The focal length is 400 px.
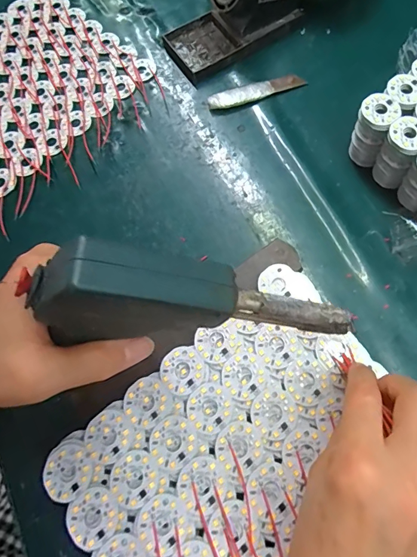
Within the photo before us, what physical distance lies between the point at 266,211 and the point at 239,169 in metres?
0.052

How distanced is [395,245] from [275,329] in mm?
132

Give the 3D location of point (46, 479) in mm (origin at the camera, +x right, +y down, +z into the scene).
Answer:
(-101, 123, 293)

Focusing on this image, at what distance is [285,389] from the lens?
0.952 feet

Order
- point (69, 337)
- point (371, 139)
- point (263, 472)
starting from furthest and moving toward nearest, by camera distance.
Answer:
point (371, 139), point (263, 472), point (69, 337)

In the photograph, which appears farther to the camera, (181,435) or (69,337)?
(181,435)

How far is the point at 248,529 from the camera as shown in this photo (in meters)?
0.275

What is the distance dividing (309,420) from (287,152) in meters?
0.232

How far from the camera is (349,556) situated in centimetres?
20.2

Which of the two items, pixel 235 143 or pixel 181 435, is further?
pixel 235 143

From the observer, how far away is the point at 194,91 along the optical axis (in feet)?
1.302

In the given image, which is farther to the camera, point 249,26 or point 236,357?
point 249,26

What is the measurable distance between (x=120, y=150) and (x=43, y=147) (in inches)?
3.08

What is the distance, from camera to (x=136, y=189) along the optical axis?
1.226 feet

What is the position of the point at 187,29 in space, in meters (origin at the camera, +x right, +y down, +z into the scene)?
(-0.025, -0.282, 0.405)

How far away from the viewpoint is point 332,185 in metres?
0.354

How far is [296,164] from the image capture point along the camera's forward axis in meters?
0.363

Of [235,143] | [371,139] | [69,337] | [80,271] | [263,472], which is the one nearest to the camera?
[80,271]

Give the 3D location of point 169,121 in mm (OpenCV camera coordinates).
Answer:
(-40, -165, 392)

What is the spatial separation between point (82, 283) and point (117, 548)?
0.193 metres

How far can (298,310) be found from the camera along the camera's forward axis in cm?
22.7

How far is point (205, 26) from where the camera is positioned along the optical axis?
407 millimetres

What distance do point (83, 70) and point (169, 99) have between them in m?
0.103
